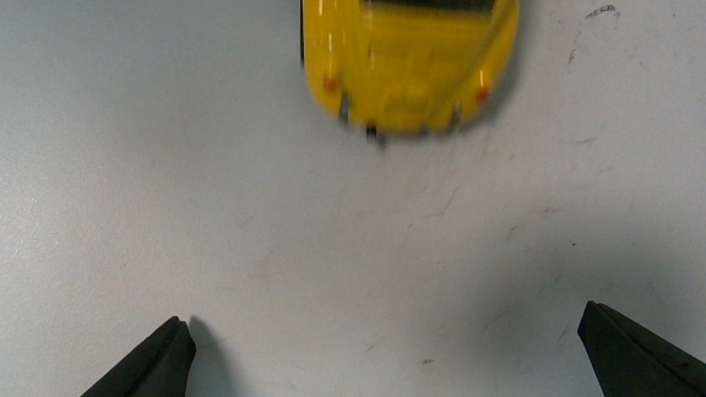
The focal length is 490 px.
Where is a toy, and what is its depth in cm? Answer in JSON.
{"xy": [411, 22], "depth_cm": 8.5}
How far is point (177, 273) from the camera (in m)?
0.102
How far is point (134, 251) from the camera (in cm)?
10.1
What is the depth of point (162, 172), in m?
0.103
